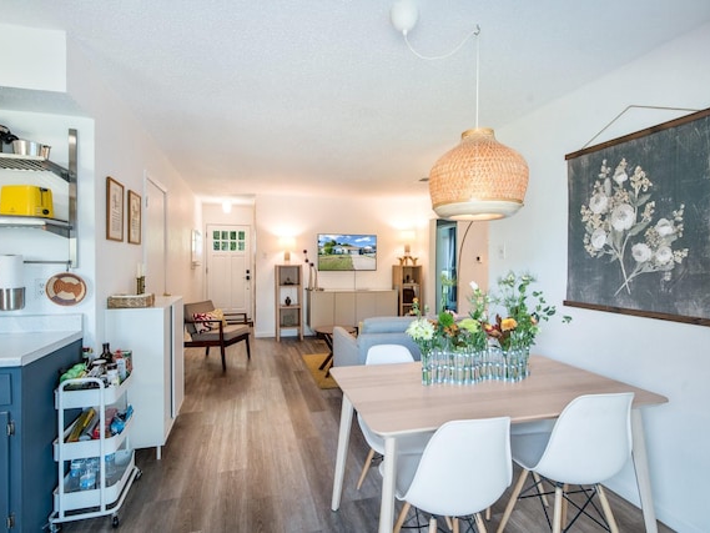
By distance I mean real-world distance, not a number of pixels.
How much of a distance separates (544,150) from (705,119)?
3.16 ft

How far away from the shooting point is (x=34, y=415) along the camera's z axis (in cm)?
153

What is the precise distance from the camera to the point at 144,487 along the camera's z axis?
2.00m

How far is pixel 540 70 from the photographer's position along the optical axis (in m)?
2.11

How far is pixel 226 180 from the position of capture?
4831 millimetres

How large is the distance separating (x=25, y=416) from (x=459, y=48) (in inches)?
105

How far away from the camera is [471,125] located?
2.95 meters

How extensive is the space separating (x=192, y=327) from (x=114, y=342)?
6.43 feet

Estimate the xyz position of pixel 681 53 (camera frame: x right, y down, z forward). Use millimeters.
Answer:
(1602, -1049, 1800)

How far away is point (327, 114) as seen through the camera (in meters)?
2.69

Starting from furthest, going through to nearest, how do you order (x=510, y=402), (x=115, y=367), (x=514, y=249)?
(x=514, y=249), (x=115, y=367), (x=510, y=402)

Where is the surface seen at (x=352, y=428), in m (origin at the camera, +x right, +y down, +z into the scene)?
(-0.03, 1.27, 2.78)

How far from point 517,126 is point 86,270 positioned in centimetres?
320

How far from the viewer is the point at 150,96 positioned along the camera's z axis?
2.35 metres

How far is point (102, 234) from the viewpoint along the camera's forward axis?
2.12m

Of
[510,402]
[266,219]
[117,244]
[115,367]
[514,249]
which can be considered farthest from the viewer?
[266,219]

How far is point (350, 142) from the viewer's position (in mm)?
3350

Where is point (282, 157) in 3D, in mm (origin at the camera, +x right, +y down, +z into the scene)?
(-792, -1177, 3798)

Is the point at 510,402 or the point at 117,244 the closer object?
the point at 510,402

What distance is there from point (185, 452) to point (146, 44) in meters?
2.49

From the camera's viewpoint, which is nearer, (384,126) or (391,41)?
(391,41)

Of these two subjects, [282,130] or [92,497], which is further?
[282,130]

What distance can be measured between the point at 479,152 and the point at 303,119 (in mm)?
1726
